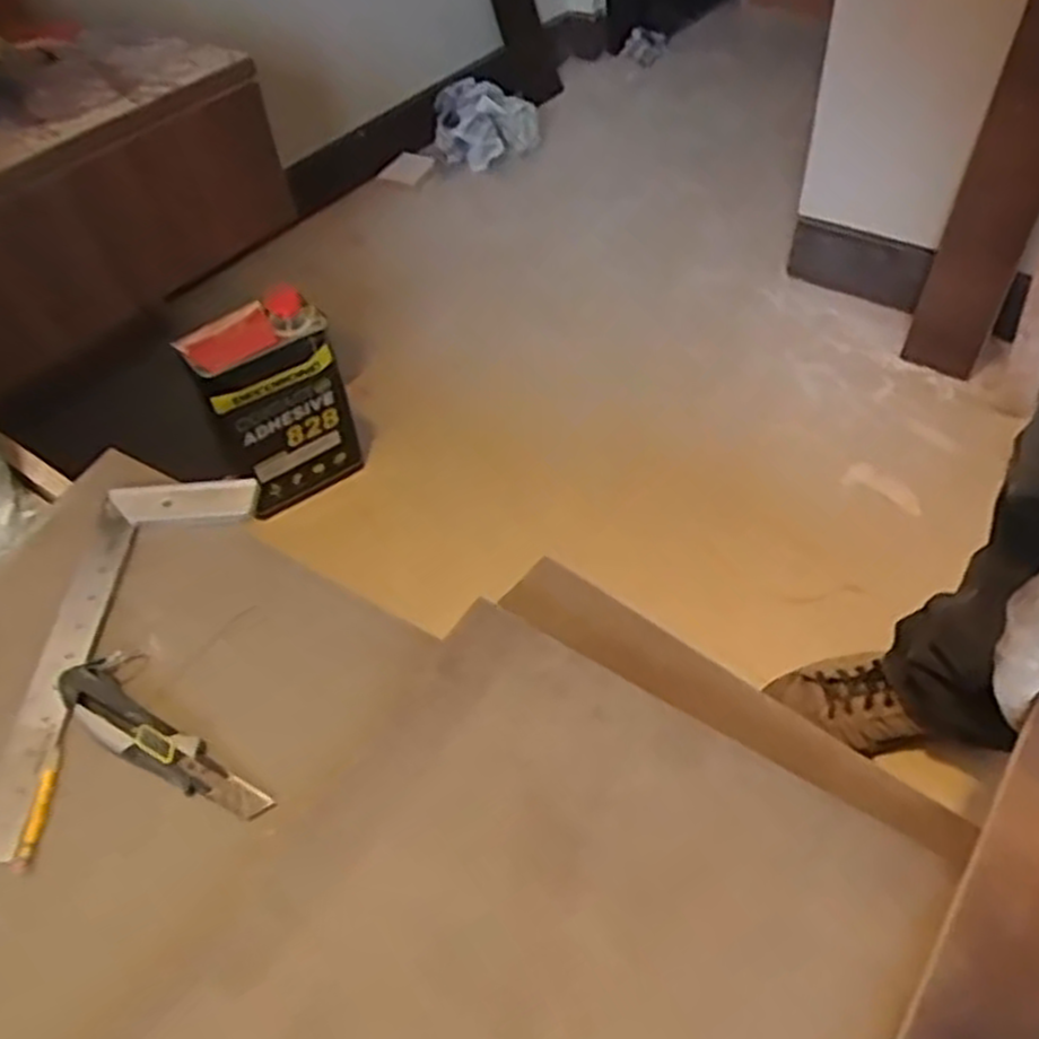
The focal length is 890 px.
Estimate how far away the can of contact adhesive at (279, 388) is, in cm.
118.5
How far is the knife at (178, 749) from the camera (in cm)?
60.2
